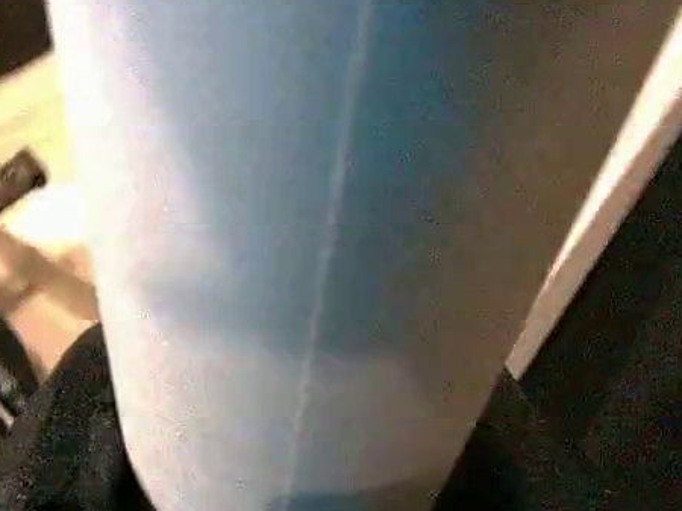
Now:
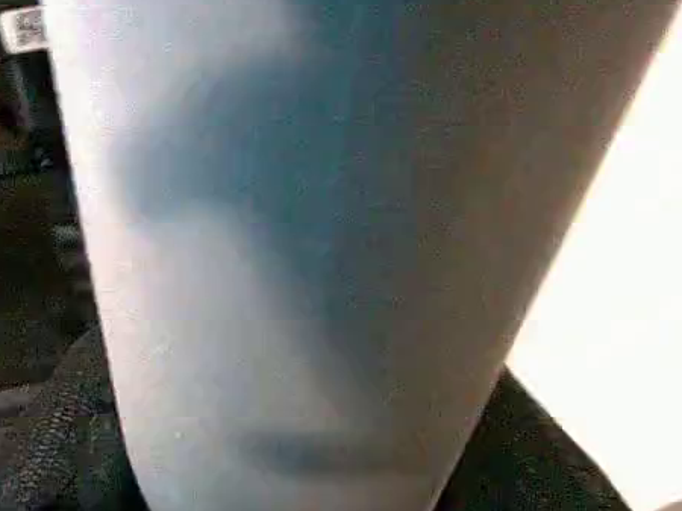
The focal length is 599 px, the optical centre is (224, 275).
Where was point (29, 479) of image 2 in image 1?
on the gripper
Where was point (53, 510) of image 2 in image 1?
on the gripper
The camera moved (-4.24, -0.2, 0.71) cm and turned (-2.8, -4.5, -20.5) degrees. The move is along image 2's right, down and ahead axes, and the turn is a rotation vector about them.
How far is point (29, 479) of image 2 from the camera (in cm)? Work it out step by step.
In image 1: it moves with the camera, so can't triangulate
Estimated depth: about 7.0 cm
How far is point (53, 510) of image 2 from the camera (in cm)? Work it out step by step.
In image 1: it moves with the camera, so can't triangulate
Estimated depth: about 6.7 cm
